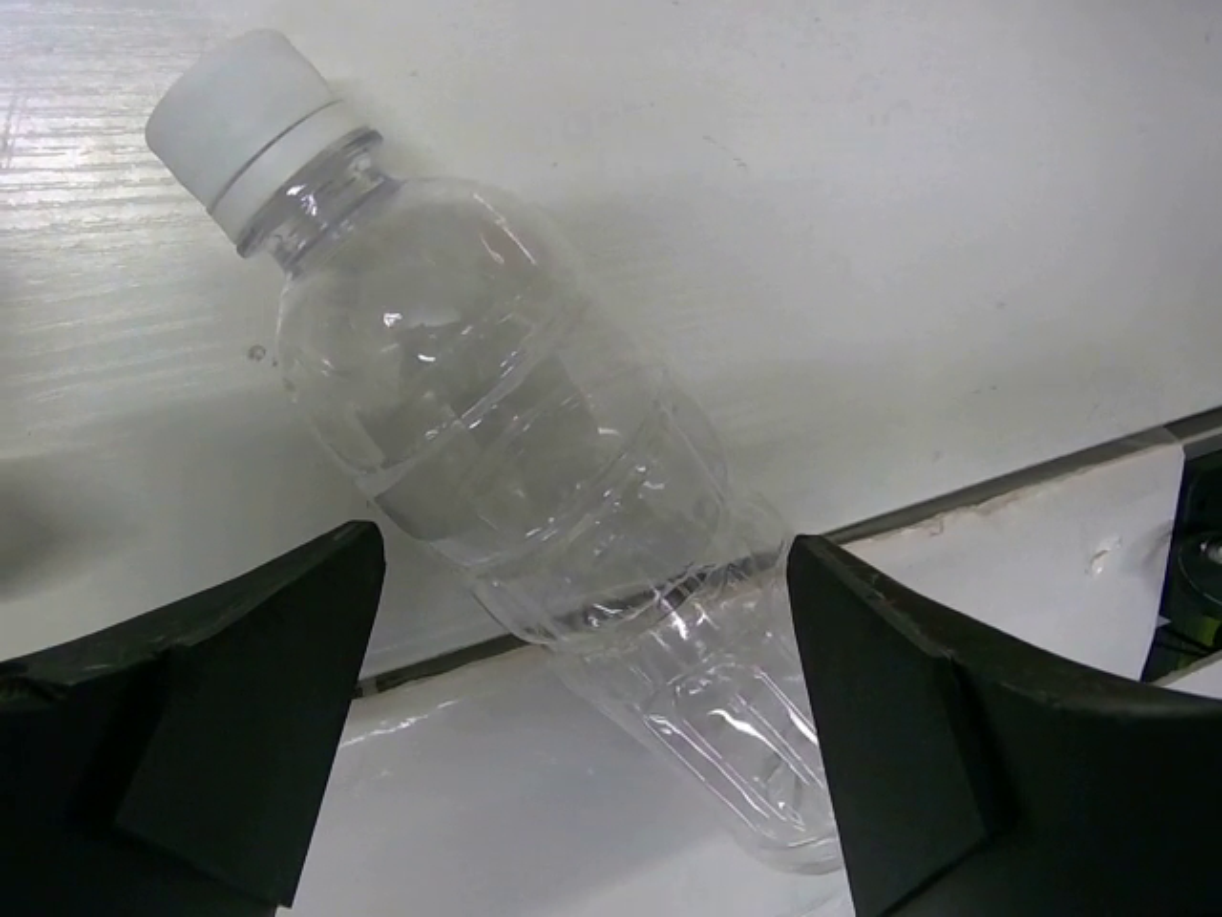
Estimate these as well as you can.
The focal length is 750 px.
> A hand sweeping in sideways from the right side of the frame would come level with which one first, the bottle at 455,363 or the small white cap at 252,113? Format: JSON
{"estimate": "the bottle"}
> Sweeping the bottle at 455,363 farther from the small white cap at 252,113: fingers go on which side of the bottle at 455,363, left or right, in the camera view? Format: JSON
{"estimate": "left"}
